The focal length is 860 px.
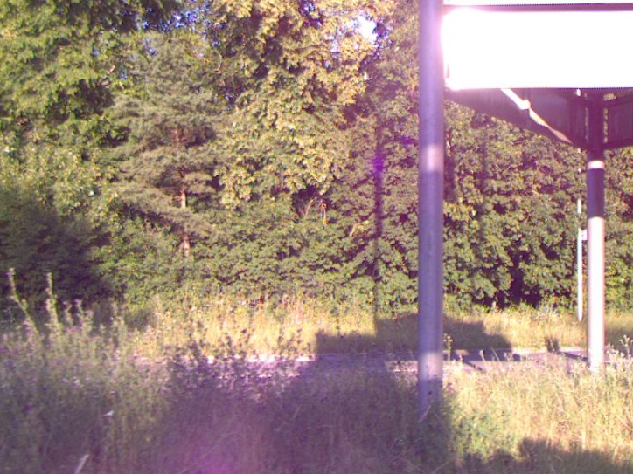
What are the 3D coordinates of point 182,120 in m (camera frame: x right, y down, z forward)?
(-4.22, -3.57, 27.48)

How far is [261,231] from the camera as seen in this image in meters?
26.5

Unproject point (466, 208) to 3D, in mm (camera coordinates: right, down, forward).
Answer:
(4795, -882, 27279)

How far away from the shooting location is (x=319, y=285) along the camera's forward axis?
27.1m

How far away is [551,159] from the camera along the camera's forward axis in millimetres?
27594

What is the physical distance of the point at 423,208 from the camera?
5361 mm

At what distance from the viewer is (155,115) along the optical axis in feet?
89.3

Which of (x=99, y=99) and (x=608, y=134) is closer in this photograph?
(x=608, y=134)

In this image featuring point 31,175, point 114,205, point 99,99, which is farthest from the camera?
point 99,99

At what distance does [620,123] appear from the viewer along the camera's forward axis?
7747 mm

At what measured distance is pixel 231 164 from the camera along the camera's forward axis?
27685 millimetres

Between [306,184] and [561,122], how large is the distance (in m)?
24.9

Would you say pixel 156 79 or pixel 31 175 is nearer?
pixel 31 175

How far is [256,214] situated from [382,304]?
4.81 m

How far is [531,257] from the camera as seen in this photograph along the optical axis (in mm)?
28452

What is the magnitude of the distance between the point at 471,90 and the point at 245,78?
95.4 ft

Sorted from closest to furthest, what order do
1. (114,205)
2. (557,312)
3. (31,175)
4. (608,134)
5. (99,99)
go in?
1. (608,134)
2. (31,175)
3. (557,312)
4. (114,205)
5. (99,99)

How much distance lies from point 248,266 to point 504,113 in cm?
2043

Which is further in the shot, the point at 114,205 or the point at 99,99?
the point at 99,99

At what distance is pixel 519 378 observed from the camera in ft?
22.6

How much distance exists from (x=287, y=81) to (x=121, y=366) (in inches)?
948

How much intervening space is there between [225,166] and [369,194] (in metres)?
4.74

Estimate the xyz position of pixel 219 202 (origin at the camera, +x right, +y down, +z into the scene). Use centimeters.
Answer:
(-322, -110, 2883)
